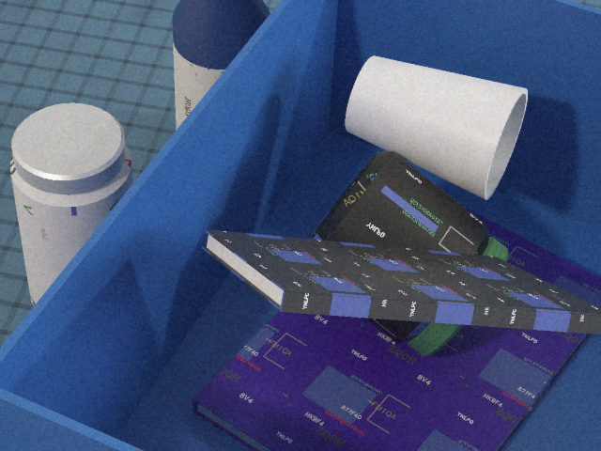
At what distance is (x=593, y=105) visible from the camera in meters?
0.87

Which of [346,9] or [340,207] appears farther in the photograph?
[346,9]

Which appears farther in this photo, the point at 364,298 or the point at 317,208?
the point at 317,208

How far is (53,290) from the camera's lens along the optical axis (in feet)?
2.16

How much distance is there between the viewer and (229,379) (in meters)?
0.82

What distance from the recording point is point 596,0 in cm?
111.2

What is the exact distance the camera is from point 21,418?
2.032ft

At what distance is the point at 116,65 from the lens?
3.394ft

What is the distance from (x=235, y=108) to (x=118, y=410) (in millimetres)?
185

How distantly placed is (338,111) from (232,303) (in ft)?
0.57

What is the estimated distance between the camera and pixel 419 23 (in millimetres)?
888

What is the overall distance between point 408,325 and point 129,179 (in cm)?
18.0

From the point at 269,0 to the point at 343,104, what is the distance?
0.17 m

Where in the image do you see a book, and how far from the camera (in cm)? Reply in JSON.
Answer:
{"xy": [398, 284], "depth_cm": 66.0}

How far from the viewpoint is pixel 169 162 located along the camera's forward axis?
0.73 m

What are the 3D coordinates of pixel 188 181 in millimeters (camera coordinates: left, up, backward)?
(62, 24, -769)

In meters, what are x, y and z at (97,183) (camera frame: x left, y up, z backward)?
(0.113, 0.023, -0.770)

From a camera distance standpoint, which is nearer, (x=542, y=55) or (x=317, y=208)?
(x=542, y=55)
